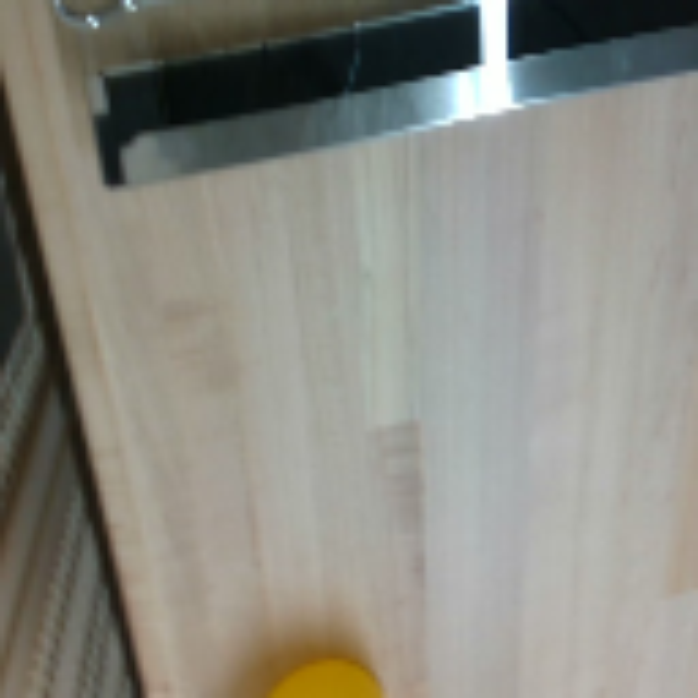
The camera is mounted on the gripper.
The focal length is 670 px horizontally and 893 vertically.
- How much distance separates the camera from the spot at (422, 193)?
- ~32.4 centimeters
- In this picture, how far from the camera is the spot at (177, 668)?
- ~39.9 centimeters
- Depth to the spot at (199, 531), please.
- ~36.8 centimeters
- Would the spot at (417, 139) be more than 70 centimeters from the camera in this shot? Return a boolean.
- false
